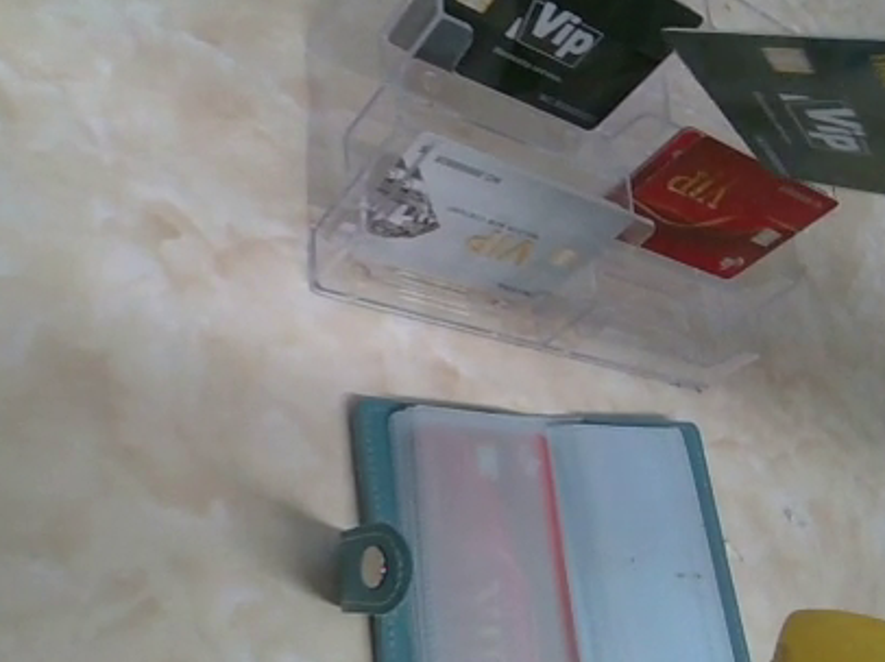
Turn the image a quarter turn anticlockwise: which of the black card at pixel (546,22) or the grey VIP card at pixel (454,216) is then nearer the right-hand edge?
The grey VIP card
To slide the red card at pixel (720,207) away from the centre of the photo, which side of it should I push, right or left?
Left
Reading the scene right to left like a line of text, which comes first, the black card at pixel (546,22) or the red card at pixel (720,207)?
The red card
